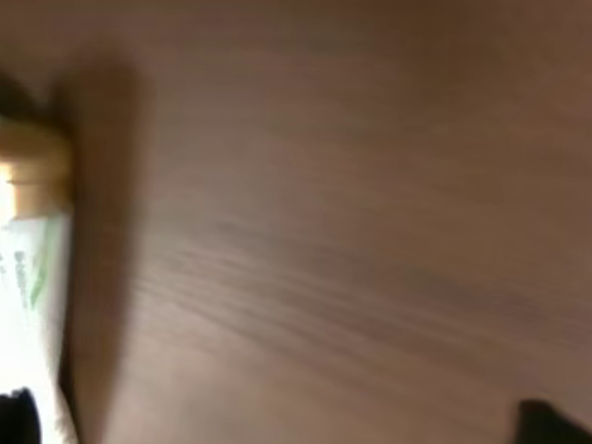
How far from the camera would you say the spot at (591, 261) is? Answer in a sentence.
Relative to the camera, the spot at (591, 261) sits at a depth of 6.0 in.

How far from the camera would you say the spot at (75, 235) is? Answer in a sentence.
Relative to the camera, the spot at (75, 235) sits at a depth of 10.3 in.

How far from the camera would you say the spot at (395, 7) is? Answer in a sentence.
Relative to the camera, the spot at (395, 7) sits at a depth of 6.3 in.

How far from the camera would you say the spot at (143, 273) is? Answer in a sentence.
Relative to the camera, the spot at (143, 273) sits at a depth of 9.6 in.

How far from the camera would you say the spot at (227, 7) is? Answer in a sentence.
Relative to the camera, the spot at (227, 7) sits at a depth of 7.4 in.

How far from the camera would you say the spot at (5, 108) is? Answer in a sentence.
Relative to the camera, the spot at (5, 108) sits at a depth of 10.3 in.

